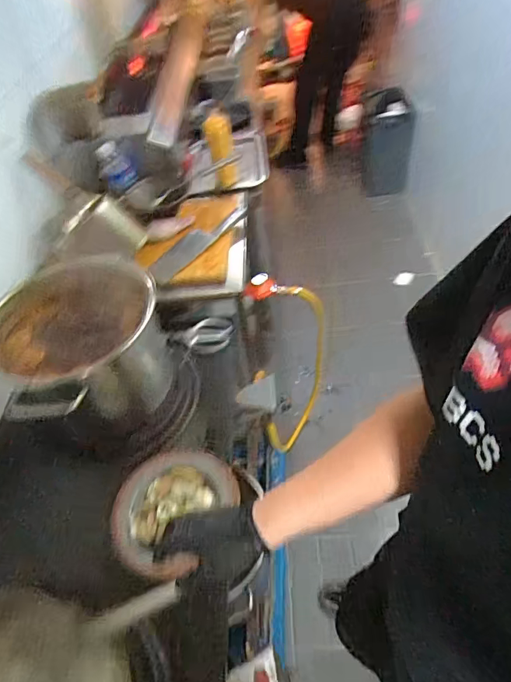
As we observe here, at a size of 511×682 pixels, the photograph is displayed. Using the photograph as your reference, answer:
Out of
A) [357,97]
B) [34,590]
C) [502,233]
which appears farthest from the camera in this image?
[357,97]

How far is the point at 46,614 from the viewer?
72.2cm

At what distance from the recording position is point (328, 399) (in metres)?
1.736

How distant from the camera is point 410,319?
49.3 centimetres

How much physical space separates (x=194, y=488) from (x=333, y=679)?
0.794 meters

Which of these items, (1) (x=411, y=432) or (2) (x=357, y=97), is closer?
(1) (x=411, y=432)

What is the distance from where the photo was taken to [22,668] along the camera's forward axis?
26.65 inches

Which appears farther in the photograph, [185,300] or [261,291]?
[261,291]

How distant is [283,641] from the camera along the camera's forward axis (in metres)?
1.057

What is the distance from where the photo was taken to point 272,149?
2.451 meters

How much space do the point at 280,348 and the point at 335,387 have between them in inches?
10.24

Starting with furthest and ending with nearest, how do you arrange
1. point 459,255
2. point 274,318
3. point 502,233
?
point 459,255
point 274,318
point 502,233

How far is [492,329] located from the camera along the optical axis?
0.291 metres

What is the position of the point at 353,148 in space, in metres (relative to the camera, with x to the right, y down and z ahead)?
(0.495, -0.976, 2.348)

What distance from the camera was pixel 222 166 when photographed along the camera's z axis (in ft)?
4.357

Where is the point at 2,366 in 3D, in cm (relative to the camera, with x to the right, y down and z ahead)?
(-41.3, 4.2, 75.5)

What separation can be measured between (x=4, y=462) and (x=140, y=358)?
302 millimetres

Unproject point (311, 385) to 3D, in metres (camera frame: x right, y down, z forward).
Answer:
(0.211, 0.167, 1.730)

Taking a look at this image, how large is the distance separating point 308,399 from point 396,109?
1.543m

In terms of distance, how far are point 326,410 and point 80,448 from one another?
40.61 inches

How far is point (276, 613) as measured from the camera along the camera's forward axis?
1.086 metres

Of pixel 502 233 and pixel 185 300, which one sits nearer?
pixel 502 233

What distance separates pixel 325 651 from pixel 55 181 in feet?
4.656
